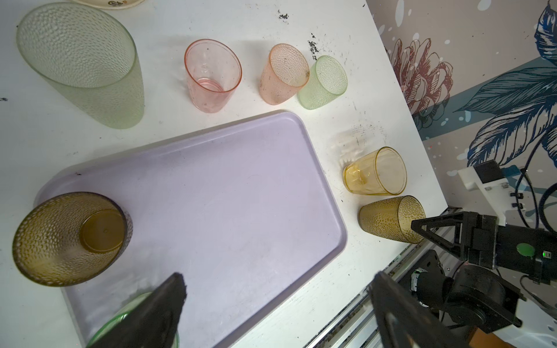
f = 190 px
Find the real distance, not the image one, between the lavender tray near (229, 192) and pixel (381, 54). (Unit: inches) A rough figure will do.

Estimated: 23in.

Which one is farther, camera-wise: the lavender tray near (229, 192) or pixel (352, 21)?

The more distant is pixel (352, 21).

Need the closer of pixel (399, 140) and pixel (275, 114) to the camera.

Pixel (275, 114) sits closer.

